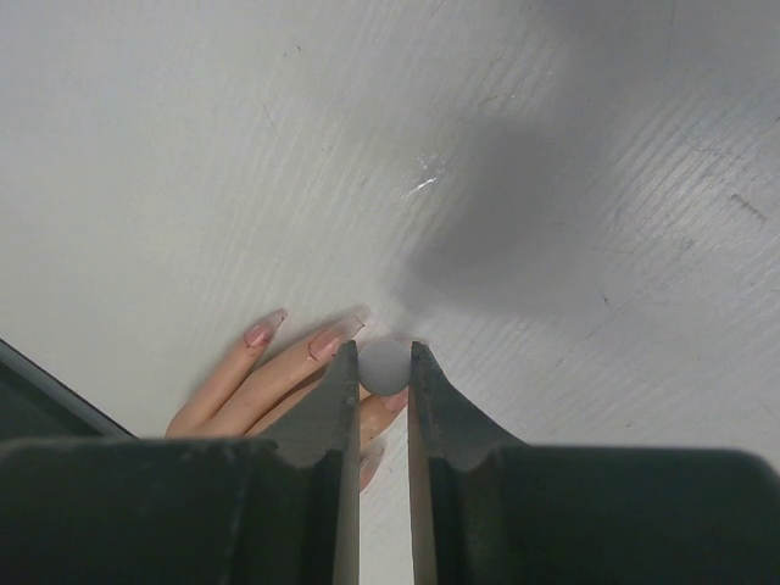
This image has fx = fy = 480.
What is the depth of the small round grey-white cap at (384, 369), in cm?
13.7
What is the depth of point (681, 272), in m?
0.135
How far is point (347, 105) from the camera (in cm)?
14.5
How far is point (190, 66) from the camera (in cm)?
15.7
